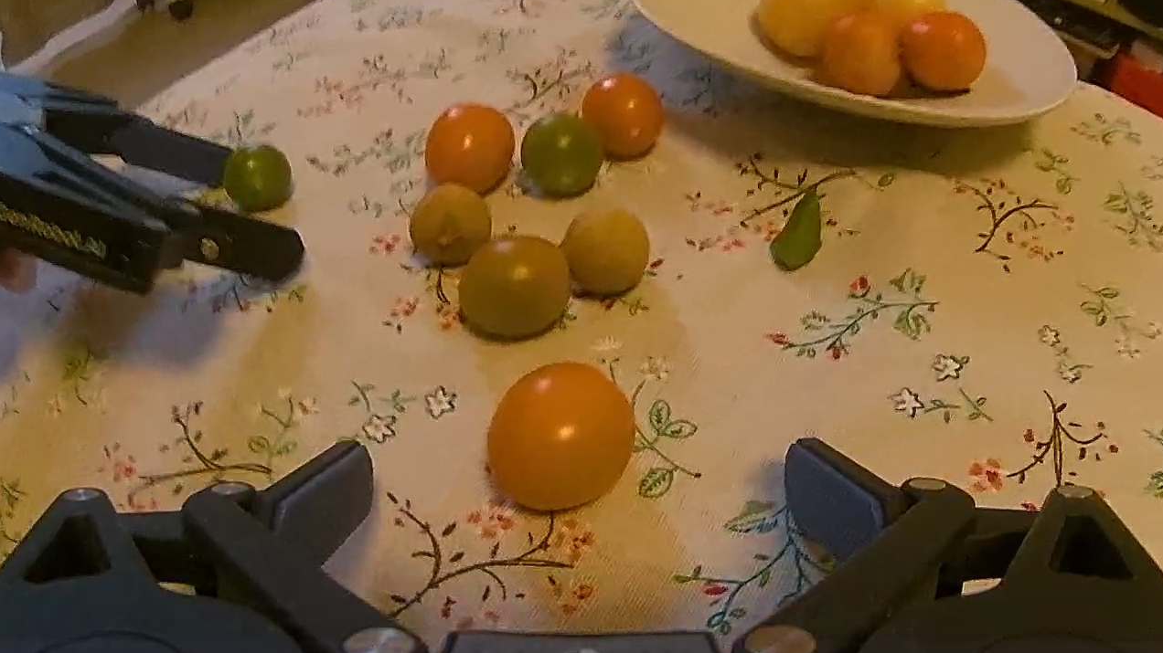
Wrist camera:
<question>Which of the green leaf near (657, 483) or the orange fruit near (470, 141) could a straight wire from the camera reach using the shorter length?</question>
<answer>The green leaf.</answer>
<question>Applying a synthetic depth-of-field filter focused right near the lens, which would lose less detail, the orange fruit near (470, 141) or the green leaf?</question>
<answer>The green leaf.</answer>
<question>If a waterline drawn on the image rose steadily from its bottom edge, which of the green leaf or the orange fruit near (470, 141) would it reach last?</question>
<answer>The orange fruit.</answer>
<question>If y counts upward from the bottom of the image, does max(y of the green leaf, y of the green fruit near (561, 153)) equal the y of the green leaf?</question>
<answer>No.</answer>
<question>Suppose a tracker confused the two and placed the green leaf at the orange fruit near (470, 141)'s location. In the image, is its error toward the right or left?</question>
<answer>Left.</answer>
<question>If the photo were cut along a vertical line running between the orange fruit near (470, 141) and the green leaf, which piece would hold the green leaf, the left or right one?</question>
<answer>Right.</answer>
